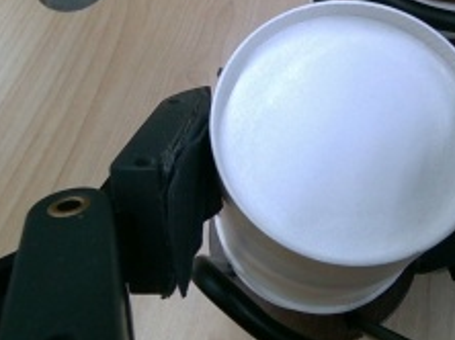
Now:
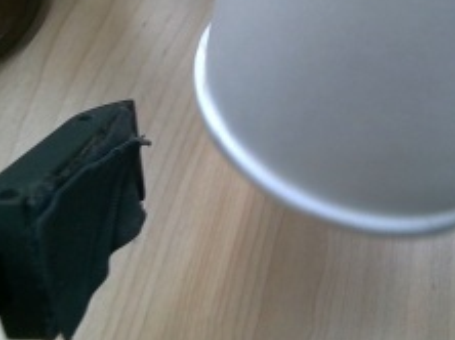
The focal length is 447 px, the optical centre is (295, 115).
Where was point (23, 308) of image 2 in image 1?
on the gripper
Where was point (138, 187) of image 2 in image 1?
on the gripper
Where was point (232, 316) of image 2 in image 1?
out of view
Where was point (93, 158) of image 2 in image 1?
on the gripper
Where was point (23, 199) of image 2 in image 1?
on the gripper
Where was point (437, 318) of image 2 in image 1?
out of view
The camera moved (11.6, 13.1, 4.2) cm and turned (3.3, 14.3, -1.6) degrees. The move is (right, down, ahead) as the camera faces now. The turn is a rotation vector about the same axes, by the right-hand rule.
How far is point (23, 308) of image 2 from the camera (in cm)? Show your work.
Match in image 1: it moves with the camera, so can't triangulate
Depth ≈ 6.6 cm
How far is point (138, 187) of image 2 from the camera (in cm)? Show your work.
Match in image 1: it moves with the camera, so can't triangulate
Depth ≈ 9.0 cm
